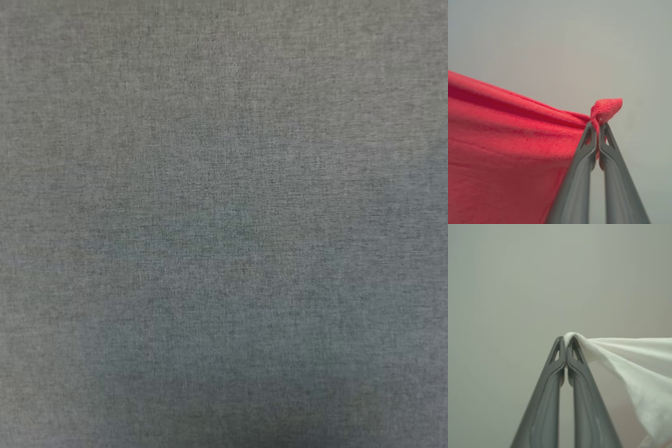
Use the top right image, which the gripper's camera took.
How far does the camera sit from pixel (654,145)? About 241 millimeters
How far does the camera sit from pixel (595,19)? About 205 millimeters
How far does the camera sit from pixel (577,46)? About 221 millimeters
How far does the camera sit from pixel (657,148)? About 242 millimeters
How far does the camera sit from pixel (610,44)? About 207 millimeters
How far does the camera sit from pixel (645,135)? About 239 millimeters
